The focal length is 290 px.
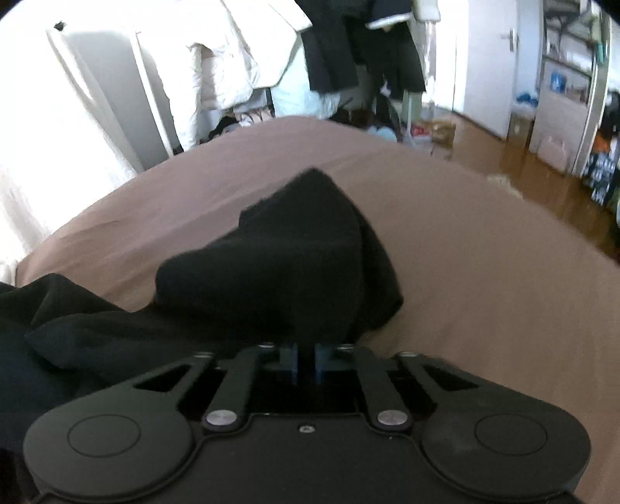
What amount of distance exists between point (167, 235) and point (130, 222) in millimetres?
116

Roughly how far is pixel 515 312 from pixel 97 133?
116.3cm

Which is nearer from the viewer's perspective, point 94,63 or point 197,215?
point 197,215

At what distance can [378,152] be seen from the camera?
48.1cm

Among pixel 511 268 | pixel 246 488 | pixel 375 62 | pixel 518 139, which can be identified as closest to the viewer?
pixel 246 488

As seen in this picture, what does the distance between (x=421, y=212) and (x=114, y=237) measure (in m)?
0.466

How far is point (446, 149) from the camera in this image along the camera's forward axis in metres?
1.796

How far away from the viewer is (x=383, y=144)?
505 mm

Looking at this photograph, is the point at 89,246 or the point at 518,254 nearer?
the point at 518,254

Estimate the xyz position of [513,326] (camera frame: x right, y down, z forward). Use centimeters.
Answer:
(20.1, 5.3, 22.2)

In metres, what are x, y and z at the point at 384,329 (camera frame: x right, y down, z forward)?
(0.070, 0.050, 0.239)

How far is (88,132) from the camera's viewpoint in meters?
0.707

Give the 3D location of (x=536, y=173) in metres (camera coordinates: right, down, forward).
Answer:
(1.719, -0.715, 1.531)

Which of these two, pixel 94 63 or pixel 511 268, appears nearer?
pixel 511 268

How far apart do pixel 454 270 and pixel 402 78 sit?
1504 mm

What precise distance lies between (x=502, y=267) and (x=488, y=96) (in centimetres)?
269.1

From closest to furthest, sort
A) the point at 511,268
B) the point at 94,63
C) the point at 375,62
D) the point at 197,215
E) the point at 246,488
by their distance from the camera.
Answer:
the point at 246,488, the point at 511,268, the point at 197,215, the point at 94,63, the point at 375,62

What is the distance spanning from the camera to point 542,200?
1318 millimetres

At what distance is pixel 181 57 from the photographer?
0.802 m

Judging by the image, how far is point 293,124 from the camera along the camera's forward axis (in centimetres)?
62.8

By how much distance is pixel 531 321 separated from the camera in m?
0.221

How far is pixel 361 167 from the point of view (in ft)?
1.452

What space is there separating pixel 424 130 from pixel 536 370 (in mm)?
2080
